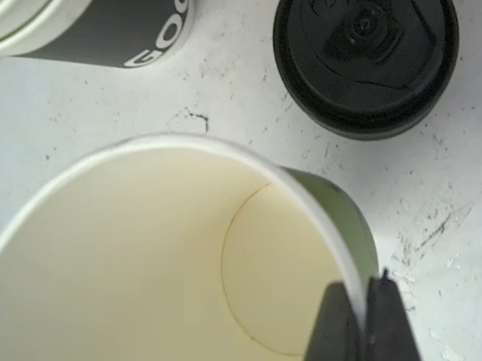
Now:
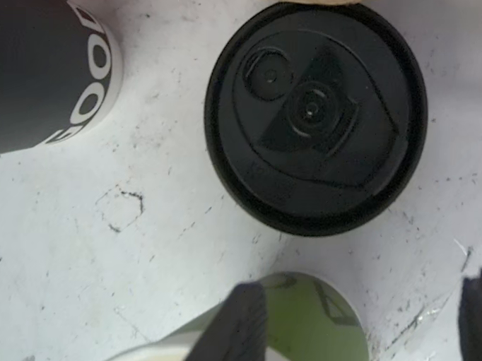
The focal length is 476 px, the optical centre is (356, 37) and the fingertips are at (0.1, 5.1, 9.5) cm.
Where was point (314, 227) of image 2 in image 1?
[362, 129]
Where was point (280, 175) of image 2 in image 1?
[337, 77]
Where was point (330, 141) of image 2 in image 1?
[379, 50]
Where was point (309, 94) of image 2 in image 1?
[364, 12]
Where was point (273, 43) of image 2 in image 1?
out of view
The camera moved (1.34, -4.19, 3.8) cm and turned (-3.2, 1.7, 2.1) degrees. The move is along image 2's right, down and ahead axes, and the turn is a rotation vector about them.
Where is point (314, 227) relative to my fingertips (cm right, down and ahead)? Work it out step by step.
Same point in image 1: (362, 129)
Lens distortion: small
With the camera's turn undone = (362, 129) rotated by (3.2, -1.7, -2.1) degrees = (351, 102)
Parallax in y = 102 − 227 = -125 px
Pixels from centre = 102 − 37 = 65 px
Depth = (focal length × move down − pixels from centre × move ahead) / parallax = (476 × (-4.19) − 65 × 3.8) / (-125) = (-1994.44 − 247) / (-125) = -2241.44 / (-125) = 17.9 cm
Right of the camera ≈ -1.6 cm
Down from the camera ≈ 6.7 cm
From the fingertips = (right, down, depth) − fingertips = (-1.6, 6.7, 17.9) − (0.1, 5.1, 9.5) = (-1.7, 1.6, 8.4) cm
Between the fingers? no
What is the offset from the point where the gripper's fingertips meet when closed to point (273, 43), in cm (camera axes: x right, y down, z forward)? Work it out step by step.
Same point in image 1: out of view, so can't triangulate
Depth by eye ≈ 19.2 cm
Right of the camera = (x − centre x) × depth / focal length = (273 − 356) × 19.2 / 476 = -3.3 cm
Down from the camera = (y − centre y) × depth / focal length = (43 − 37) × 19.2 / 476 = 0.2 cm
From the fingertips = (right, down, depth) − fingertips = (-3.3, 0.2, 19.2) − (0.1, 5.1, 9.5) = (-3.4, -4.9, 9.7) cm
Between the fingers? no
